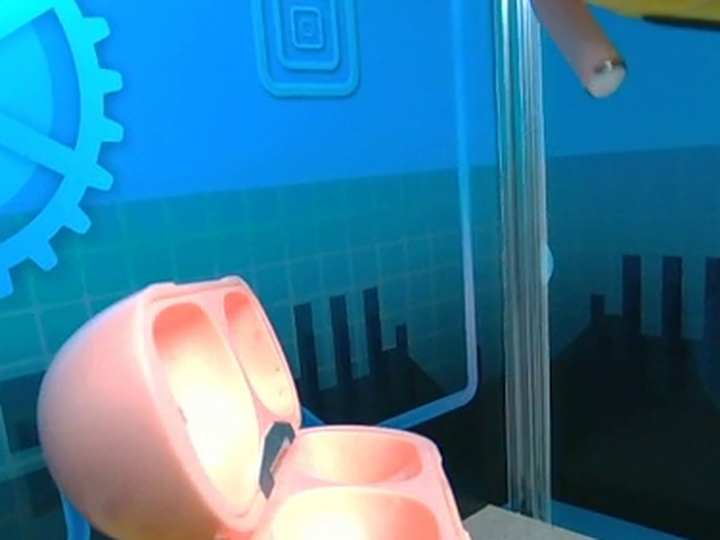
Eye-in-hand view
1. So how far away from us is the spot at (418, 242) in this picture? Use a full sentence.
The estimated depth of the spot at (418, 242) from the camera is 77.9 cm.
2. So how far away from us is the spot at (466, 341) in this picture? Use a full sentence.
The estimated depth of the spot at (466, 341) from the camera is 84.0 cm.
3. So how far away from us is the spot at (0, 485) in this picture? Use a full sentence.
The estimated depth of the spot at (0, 485) from the camera is 49.6 cm.
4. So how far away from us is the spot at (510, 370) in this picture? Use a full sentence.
The estimated depth of the spot at (510, 370) from the camera is 88.8 cm.
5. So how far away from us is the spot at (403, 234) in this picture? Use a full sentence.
The estimated depth of the spot at (403, 234) from the camera is 76.3 cm.
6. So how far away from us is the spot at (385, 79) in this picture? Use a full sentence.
The estimated depth of the spot at (385, 79) from the camera is 74.0 cm.
